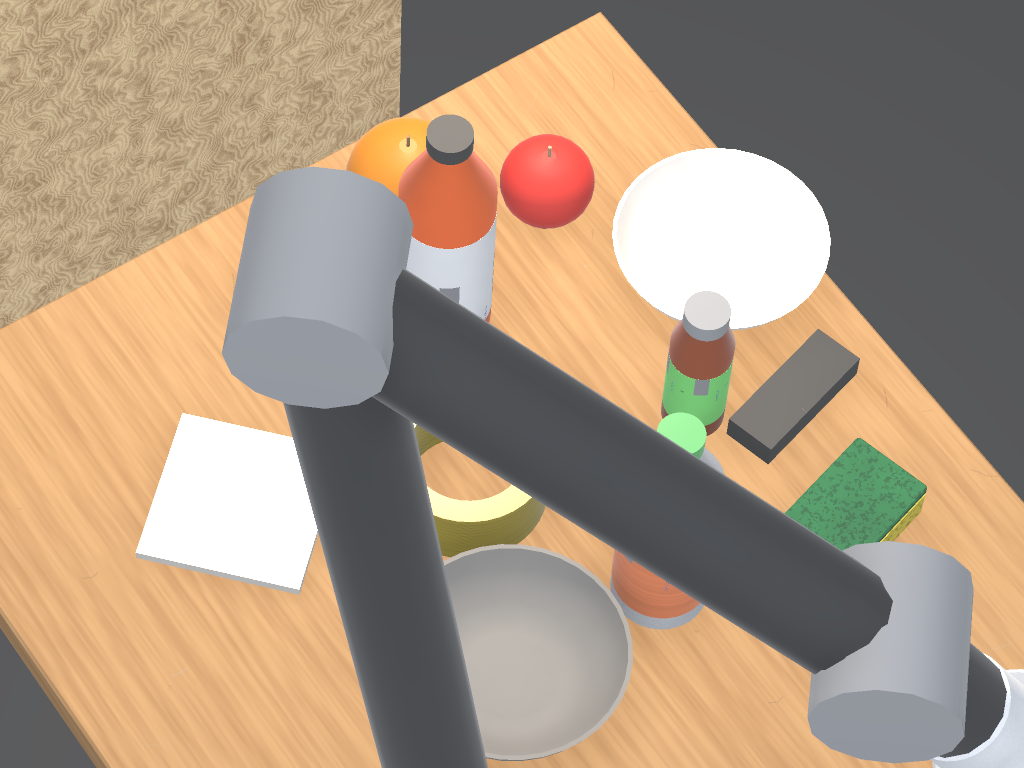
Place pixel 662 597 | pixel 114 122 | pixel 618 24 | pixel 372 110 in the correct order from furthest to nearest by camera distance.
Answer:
pixel 618 24 > pixel 372 110 > pixel 114 122 > pixel 662 597

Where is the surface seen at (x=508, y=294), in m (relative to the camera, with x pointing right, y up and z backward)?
(-0.002, 0.060, -2.475)

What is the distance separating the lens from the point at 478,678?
7.596ft

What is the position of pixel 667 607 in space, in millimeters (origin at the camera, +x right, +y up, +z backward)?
(98, -142, -2318)

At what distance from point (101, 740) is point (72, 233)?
0.733 meters

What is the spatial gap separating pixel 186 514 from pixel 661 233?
386mm

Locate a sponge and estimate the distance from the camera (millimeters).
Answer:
(860, 499), 2363 millimeters

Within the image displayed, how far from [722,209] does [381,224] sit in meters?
1.017

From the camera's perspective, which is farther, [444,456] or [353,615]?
[444,456]

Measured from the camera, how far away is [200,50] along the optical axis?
9.323 ft

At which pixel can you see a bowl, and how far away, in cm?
[537, 648], 232.8 cm

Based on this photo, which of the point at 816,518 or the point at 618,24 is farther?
the point at 618,24

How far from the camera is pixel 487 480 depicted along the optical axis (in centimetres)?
239.7

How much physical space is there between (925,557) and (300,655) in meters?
0.778

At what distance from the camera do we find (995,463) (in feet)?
10.523

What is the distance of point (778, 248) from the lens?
2.494m

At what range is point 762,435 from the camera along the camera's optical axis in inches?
94.52

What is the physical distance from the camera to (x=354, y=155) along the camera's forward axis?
245.9cm

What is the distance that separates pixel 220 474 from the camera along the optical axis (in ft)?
7.822
